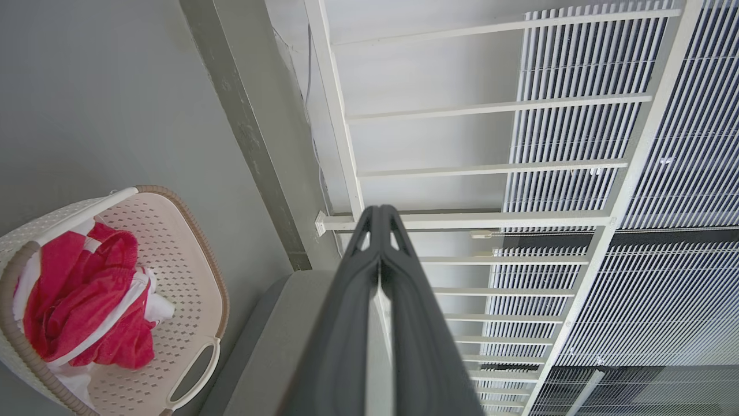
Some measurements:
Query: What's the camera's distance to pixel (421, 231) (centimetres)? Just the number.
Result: 124.2
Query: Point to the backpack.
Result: Can't see any backpack
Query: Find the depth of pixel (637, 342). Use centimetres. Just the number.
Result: 123.8
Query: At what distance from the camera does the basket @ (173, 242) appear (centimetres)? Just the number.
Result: 43.1
